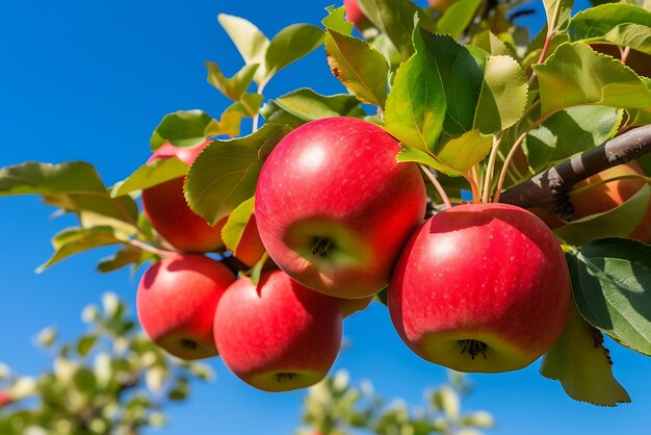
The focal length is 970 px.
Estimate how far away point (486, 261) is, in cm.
41.5
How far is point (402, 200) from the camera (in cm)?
43.0
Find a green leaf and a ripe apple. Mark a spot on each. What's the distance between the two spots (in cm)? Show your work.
Green leaf: pixel (416, 100), depth ~ 41.2 cm
Ripe apple: pixel (338, 206), depth ~ 42.6 cm
Difference in the image plane ~ 5.6 cm
Depth difference = 42.6 - 41.2 = 1.4 cm
Straight-line distance = sqrt(difference in the image plane**2 + depth difference**2) = sqrt(5.6**2 + 1.4**2) = 5.8 cm
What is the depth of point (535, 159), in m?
0.506
